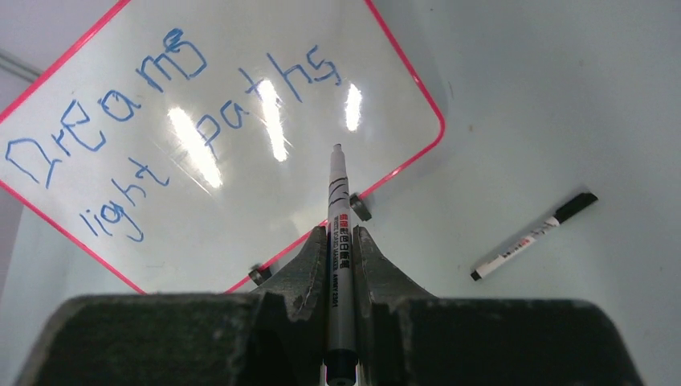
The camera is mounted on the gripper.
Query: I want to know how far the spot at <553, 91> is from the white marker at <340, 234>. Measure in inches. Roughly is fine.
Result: ~14 inches
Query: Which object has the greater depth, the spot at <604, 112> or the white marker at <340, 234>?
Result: the spot at <604, 112>
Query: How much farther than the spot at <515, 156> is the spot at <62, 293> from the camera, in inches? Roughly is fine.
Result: ~8 inches
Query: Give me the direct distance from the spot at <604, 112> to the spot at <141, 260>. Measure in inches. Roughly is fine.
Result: ~21 inches
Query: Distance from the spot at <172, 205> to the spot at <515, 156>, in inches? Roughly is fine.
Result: ~15 inches
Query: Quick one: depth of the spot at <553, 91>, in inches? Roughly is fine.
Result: ~15 inches
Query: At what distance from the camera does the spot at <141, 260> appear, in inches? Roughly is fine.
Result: ~16 inches
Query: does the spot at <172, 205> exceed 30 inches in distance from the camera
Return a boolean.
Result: false
